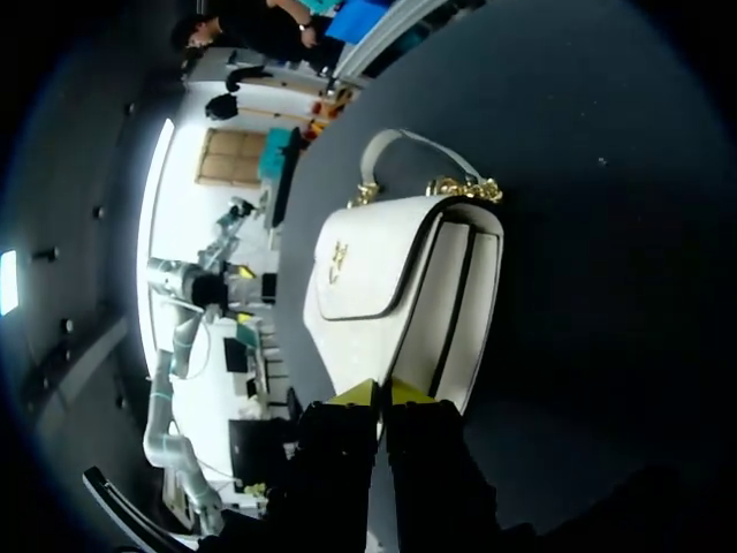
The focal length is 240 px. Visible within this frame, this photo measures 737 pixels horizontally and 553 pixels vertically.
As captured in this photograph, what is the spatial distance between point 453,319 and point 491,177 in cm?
9.6

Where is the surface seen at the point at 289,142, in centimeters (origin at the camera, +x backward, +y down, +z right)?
(-130.0, -92.9, -58.9)

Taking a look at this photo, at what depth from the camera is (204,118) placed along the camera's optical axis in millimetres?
2046

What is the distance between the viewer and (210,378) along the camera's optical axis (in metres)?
2.795

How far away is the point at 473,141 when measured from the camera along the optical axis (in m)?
0.150

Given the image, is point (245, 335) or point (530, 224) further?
point (245, 335)

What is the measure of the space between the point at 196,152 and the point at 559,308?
12.591 feet

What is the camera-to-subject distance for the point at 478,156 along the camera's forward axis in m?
0.147

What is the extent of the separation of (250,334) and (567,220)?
2.419 metres

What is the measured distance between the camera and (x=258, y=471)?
917 mm

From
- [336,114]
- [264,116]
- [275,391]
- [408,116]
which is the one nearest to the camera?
[408,116]

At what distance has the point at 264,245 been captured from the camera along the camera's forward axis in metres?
2.912

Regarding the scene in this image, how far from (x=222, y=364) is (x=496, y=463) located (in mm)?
3795

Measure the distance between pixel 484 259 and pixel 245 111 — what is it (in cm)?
349.2

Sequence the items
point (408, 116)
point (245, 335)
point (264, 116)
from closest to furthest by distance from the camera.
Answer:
point (408, 116), point (245, 335), point (264, 116)

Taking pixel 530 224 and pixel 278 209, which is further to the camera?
pixel 278 209

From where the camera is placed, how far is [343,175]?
0.367 meters

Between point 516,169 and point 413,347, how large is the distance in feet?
0.409

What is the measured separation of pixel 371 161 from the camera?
0.279 metres

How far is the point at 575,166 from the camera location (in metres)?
0.088

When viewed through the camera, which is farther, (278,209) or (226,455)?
(226,455)

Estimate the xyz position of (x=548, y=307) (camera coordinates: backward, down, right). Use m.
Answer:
(-0.106, 0.011, 0.088)

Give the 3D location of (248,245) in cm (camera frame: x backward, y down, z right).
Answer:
(-280.4, -52.2, -171.9)
